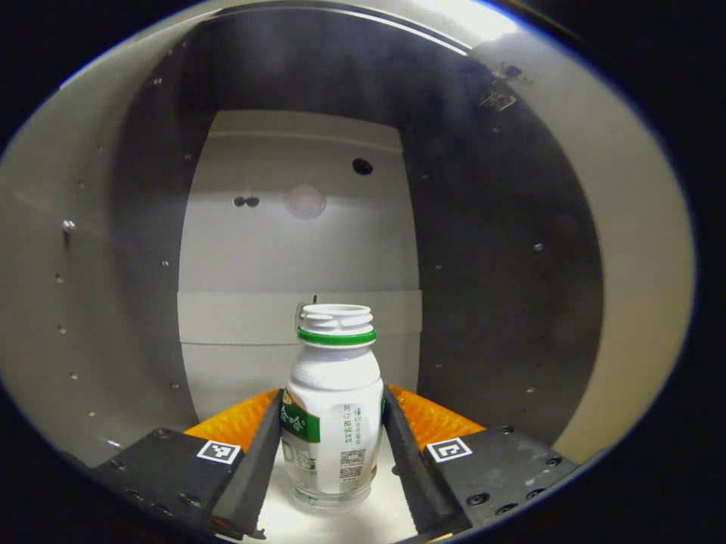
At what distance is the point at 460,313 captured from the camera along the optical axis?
11.74 inches

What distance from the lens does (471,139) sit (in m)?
0.252

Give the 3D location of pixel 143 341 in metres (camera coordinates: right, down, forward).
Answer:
(-0.199, 0.074, 0.145)

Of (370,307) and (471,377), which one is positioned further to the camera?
(370,307)

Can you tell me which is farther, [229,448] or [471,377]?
[471,377]

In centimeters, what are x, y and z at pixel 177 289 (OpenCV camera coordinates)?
(-23.7, 2.5, 24.4)

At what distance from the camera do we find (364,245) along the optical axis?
358 millimetres

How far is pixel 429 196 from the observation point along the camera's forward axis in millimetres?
354

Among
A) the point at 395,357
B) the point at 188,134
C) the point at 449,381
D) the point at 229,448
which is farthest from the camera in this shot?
the point at 395,357

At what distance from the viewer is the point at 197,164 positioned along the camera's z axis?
10.66 inches

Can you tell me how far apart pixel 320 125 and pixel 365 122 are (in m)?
0.094

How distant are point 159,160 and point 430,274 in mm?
393

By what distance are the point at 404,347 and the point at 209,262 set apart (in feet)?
1.051

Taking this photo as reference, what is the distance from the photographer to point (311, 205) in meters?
0.333

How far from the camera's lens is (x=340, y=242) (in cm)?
34.3

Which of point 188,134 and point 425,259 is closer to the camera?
point 188,134

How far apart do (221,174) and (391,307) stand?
0.343 meters

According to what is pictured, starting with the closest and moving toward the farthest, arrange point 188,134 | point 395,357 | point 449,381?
1. point 188,134
2. point 449,381
3. point 395,357

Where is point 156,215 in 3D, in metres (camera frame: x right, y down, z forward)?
(-0.210, -0.069, 0.176)

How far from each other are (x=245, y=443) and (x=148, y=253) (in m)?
0.216

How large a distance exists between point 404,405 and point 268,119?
469 mm

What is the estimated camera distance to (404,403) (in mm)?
110

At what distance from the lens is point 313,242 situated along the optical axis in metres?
0.327
